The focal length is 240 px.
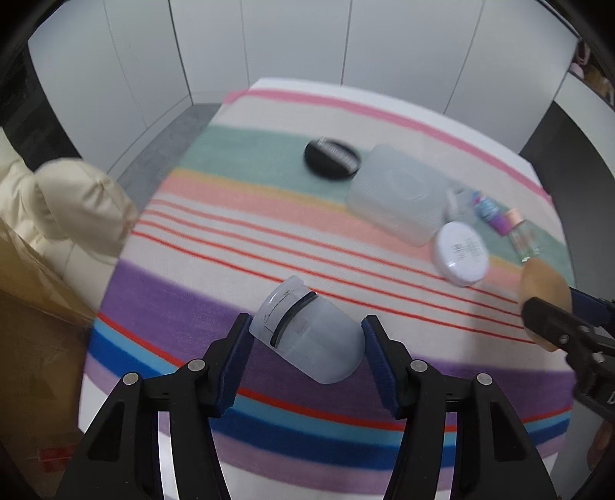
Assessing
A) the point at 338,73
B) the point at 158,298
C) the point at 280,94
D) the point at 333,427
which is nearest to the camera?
the point at 333,427

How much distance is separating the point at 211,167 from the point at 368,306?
0.194 m

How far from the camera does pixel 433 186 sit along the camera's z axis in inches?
7.10

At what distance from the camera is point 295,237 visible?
0.181 metres

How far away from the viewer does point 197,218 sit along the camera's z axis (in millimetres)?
186

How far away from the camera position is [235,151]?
22.3cm

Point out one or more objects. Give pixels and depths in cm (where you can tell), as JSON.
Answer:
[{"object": "cream padded jacket", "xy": [73, 204]}, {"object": "frosted translucent plastic eyelash curler", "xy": [308, 335], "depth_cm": 10.8}, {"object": "brown cardboard box", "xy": [35, 327]}]

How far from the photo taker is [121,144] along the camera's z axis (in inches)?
30.25

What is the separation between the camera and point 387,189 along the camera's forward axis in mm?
175

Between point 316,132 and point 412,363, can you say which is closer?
point 412,363

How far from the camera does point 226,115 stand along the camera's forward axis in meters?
0.258

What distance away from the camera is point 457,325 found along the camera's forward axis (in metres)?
0.154

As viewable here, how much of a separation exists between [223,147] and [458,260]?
253 millimetres

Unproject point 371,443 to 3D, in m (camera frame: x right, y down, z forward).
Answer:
(0.044, 0.122, 0.118)

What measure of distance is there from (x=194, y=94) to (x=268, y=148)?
52.93 inches

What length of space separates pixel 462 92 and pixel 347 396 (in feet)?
3.614

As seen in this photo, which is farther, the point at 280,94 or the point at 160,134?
the point at 160,134

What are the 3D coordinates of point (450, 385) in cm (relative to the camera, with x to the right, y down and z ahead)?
(5.3, 4.6, 6.5)
